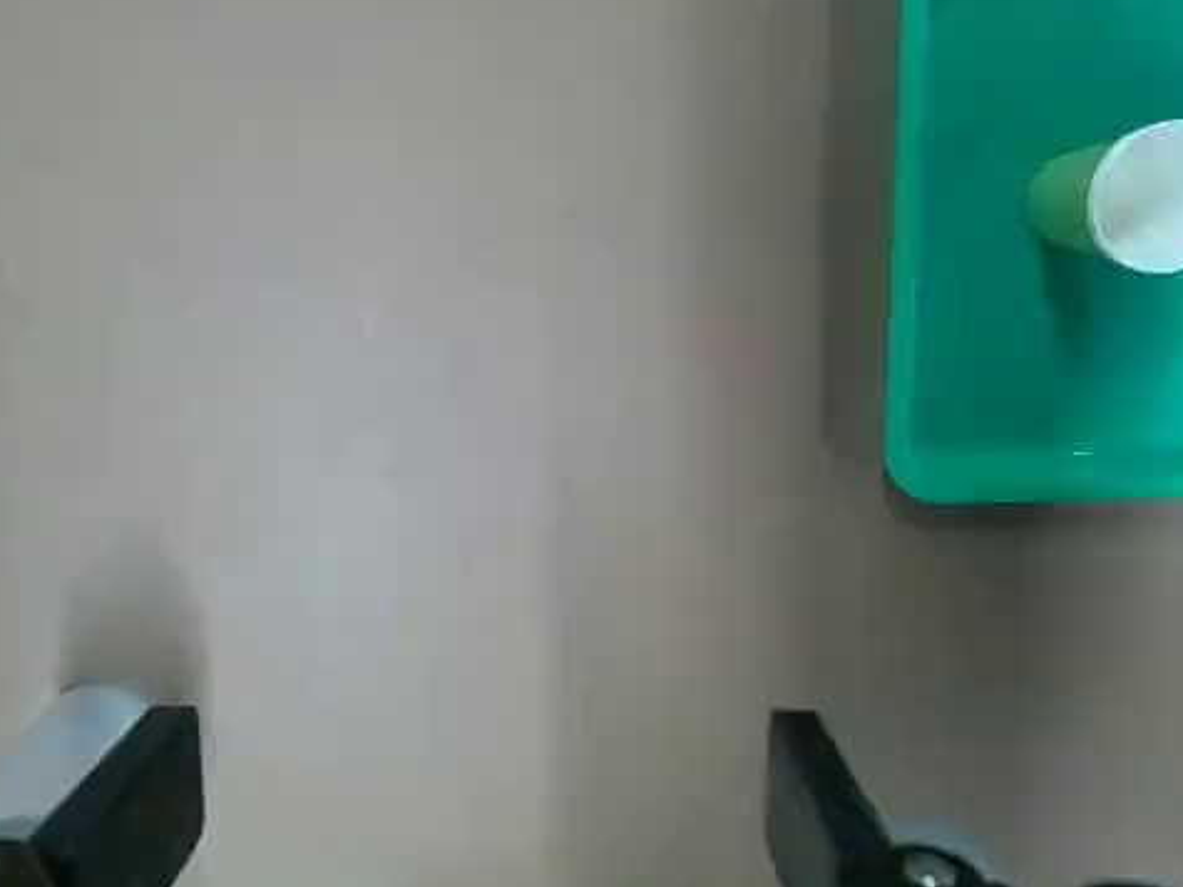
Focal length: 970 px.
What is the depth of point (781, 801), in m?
0.133
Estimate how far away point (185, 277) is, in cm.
58.0
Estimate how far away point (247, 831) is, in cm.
66.1
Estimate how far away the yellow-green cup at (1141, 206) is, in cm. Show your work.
Physical size ≈ 6.8 cm
Edges: (1118, 138), (1165, 274)
Size in the image = sqrt((1165 - 1118)^2 + (274 - 138)^2) = 144 px
Depth = focal length * physical size / size in the image = 970 * 6.8 / 144 = 45.8 cm
